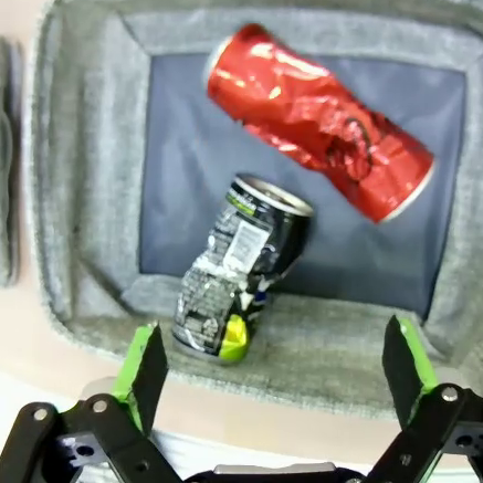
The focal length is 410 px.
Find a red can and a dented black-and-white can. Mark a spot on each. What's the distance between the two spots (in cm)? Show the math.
Red can: at (321, 118), depth ≈ 19.4 cm
Dented black-and-white can: at (237, 268), depth ≈ 22.8 cm
Difference in the image plane ≈ 8.7 cm
Depth difference = 22.8 - 19.4 = 3.4 cm
Straight-line distance = √(difference in the image plane² + depth difference²) = √(8.7² + 3.4²) = 9.3 cm
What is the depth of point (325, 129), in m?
0.195
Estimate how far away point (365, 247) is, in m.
0.249
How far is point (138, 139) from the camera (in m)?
0.267
